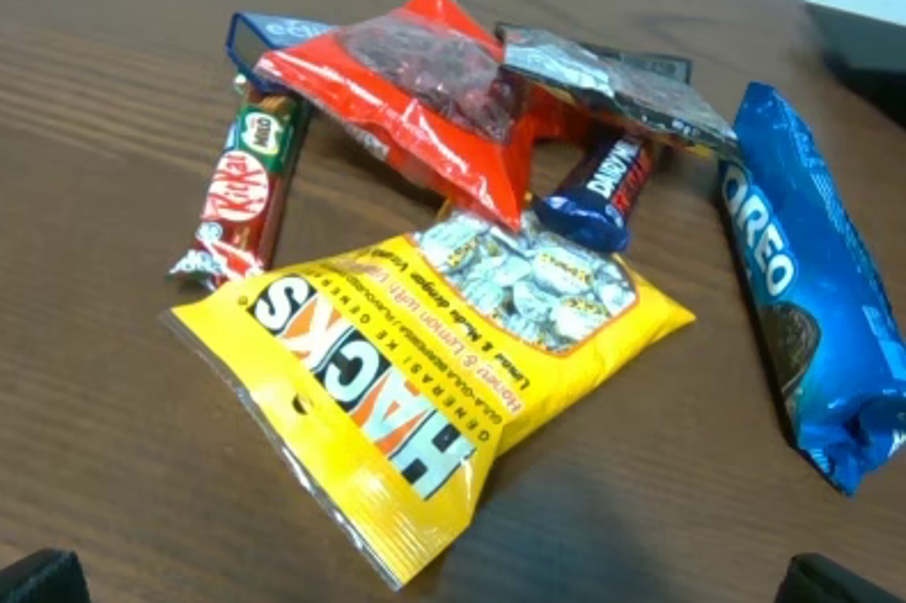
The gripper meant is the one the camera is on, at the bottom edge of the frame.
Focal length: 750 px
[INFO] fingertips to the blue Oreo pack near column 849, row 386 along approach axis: 14.4 cm.
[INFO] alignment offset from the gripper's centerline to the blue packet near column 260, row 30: Left 7.1 cm, up 4.7 cm.
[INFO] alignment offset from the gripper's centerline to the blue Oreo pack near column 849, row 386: Right 14.3 cm, down 5.4 cm.
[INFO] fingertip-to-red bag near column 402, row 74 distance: 23.5 cm.
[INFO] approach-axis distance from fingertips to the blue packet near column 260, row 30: 27.0 cm.
